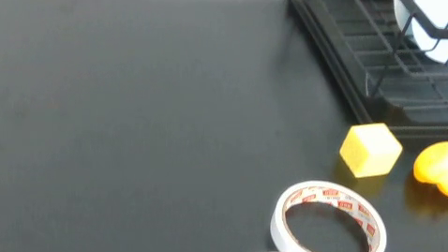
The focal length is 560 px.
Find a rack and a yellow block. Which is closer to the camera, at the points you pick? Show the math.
Rack: pixel (393, 85), depth ~ 64.6 cm
Yellow block: pixel (370, 151), depth ~ 52.3 cm
Comparison: 52.3 < 64.6
Answer: yellow block
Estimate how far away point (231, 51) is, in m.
0.665
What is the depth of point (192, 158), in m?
0.529
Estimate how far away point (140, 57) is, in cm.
63.2
